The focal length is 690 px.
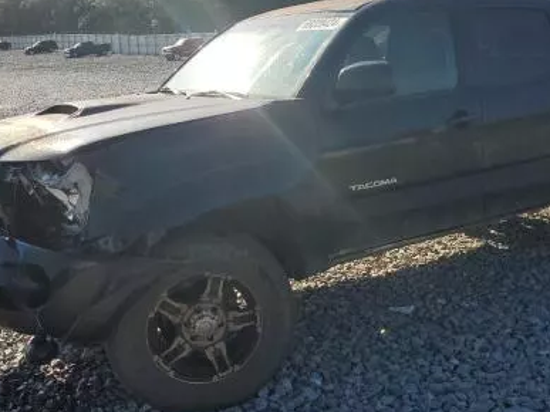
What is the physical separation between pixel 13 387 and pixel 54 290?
119 centimetres

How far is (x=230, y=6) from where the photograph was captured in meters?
75.5

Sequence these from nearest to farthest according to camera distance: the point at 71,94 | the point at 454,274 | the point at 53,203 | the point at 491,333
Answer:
the point at 53,203, the point at 491,333, the point at 454,274, the point at 71,94

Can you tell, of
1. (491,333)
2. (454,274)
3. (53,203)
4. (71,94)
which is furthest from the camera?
(71,94)

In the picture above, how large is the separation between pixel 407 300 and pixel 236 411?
1692mm

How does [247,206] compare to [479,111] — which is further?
[479,111]

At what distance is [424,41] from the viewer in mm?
4370

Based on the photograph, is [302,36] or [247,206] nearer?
[247,206]

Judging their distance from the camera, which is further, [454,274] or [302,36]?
[454,274]

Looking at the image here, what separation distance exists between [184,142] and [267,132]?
1.54ft

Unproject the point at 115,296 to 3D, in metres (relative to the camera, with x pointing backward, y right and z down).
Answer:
(-3.22, -0.73, 0.41)

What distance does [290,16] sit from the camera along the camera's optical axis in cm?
454

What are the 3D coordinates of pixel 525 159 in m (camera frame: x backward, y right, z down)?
(-4.61, 1.69, -0.31)

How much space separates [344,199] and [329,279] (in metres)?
1.61

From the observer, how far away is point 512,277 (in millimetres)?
5086

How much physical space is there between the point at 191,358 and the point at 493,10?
10.1 ft

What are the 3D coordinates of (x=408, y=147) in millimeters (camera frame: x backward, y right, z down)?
(-4061, 789, -348)

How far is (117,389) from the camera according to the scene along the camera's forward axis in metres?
3.85

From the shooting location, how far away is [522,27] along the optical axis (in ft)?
15.8

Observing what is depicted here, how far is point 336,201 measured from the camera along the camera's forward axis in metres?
3.82

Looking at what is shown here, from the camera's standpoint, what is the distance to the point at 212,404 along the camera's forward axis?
3.55m

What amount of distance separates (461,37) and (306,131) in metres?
1.44

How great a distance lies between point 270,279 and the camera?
359cm
